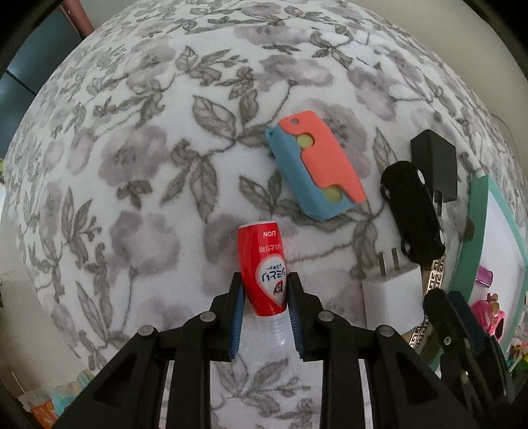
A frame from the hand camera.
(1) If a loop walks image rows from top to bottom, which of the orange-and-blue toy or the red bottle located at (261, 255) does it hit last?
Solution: the red bottle
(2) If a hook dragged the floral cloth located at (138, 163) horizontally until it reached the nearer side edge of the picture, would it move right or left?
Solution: left
